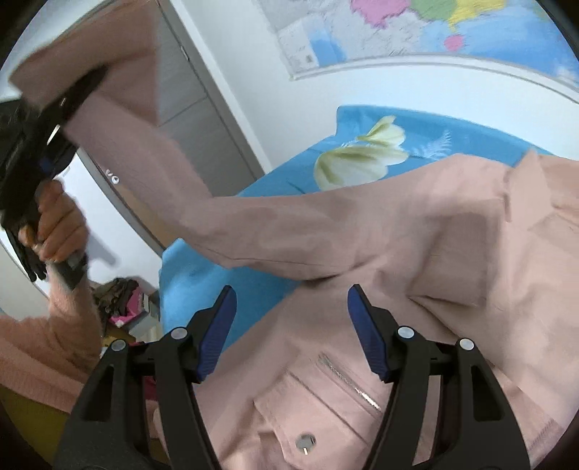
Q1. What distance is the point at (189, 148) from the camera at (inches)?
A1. Around 44.4 in.

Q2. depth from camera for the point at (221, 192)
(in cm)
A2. Roughly 133.2 cm.

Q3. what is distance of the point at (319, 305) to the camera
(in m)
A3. I'd estimate 0.185 m.

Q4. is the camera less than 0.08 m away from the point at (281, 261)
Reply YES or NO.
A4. NO

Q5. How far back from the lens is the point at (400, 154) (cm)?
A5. It's roughly 31.7 cm from the lens.

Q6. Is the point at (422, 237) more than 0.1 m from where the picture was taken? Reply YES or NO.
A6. YES

